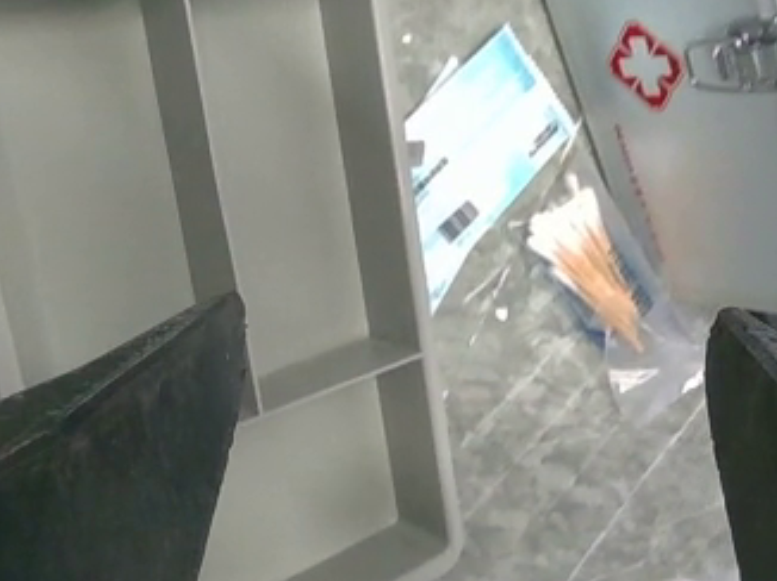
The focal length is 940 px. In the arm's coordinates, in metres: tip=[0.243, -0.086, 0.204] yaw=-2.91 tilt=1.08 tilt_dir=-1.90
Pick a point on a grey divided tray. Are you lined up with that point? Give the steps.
Grey divided tray: at (168, 122)
Spot straight below the gripper: (54, 247)
Offset right in the picture ≈ 0.034 m
Offset up in the picture ≈ 0.040 m
Picture right, in the arm's axes = (cos(yaw), sin(yaw)) = (cos(-2.91), sin(-2.91)) = (-0.973, -0.230)
Picture up, in the arm's axes = (-sin(yaw), cos(yaw)) = (0.230, -0.973)
Move = offset right * picture right + offset up * picture up = 0.034 * (-0.973, -0.230) + 0.040 * (0.230, -0.973) = (-0.024, -0.047) m
New position = tip + move = (0.243, -0.086) + (-0.024, -0.047) = (0.219, -0.133) m
Distance to move = sqrt((-0.024)^2 + (-0.047)^2) = 0.053 m
Lined up (within 0.02 m)? 0.053 >= 0.02, so no
